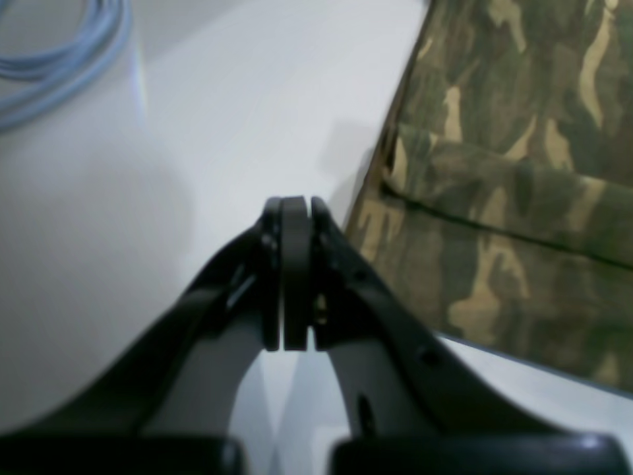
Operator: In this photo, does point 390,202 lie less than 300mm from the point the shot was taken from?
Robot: yep
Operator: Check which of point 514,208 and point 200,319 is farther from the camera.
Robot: Point 514,208 sits farther back.
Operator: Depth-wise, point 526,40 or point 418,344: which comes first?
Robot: Point 418,344 sits closer.
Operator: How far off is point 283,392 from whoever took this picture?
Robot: That's 149mm.
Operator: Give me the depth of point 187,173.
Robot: Around 194mm.
